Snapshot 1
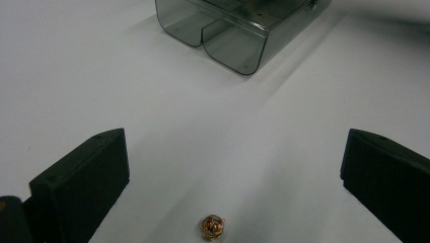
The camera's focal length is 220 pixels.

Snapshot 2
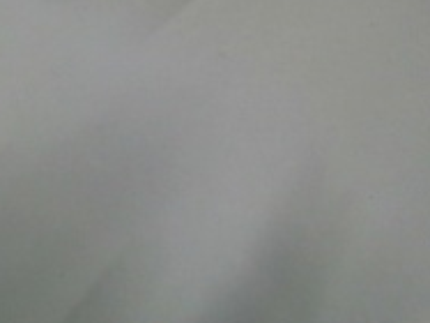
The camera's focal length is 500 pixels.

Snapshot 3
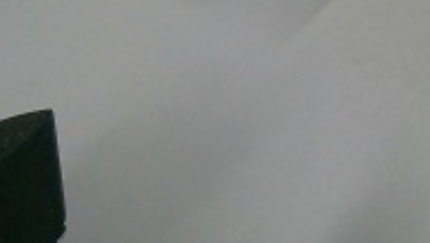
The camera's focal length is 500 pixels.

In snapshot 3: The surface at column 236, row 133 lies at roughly 18 cm from the camera.
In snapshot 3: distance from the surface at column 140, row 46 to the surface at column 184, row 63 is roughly 2 cm
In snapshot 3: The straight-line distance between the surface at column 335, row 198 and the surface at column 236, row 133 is 4 cm.
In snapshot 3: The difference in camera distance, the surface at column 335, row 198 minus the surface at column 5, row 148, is 9 cm.
